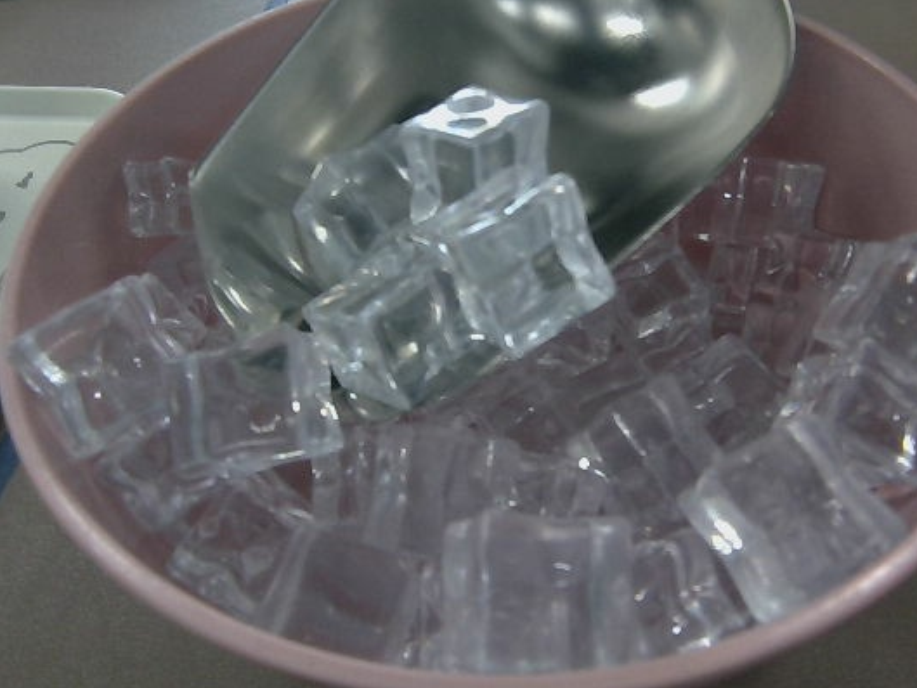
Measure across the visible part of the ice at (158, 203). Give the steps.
Actual size ~ 1.9 cm
Edge pixels: (157, 160), (160, 235)
Size in pixels = sqrt((160 - 157)**2 + (235 - 160)**2) = 75 px
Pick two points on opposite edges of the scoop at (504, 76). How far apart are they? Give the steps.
Actual size ~ 13.1 cm
Edge pixels: (229, 130), (792, 20)
Size in pixels = sqrt((792 - 229)**2 + (130 - 20)**2) = 574 px
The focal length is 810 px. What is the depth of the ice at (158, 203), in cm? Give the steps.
Depth = focal length * actual size / size in pixels = 810 * 1.9 / 75 = 20.5 cm
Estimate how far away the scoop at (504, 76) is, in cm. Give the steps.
Depth = focal length * actual size / size in pixels = 810 * 13.1 / 574 = 18.5 cm
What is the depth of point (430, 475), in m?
0.159
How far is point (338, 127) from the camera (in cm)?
19.1
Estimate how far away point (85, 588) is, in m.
0.210
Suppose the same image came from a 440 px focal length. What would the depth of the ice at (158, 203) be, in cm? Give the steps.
Depth = focal length * actual size / size in pixels = 440 * 1.9 / 75 = 11.1 cm
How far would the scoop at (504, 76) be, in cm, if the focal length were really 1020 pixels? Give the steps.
Depth = focal length * actual size / size in pixels = 1020 * 13.1 / 574 = 23.3 cm
